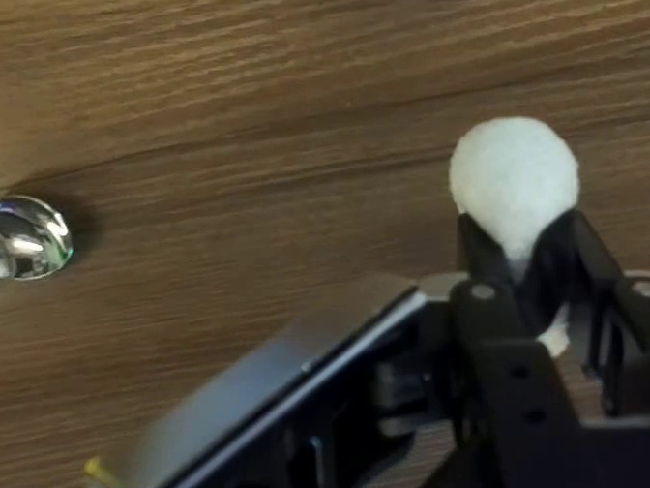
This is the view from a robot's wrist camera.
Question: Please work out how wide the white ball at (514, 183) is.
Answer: Somewhere near 28mm.

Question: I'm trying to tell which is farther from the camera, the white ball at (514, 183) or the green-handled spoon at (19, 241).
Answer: The green-handled spoon lies farther out.

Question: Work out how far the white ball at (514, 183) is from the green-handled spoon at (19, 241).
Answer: About 173mm, straight-line.

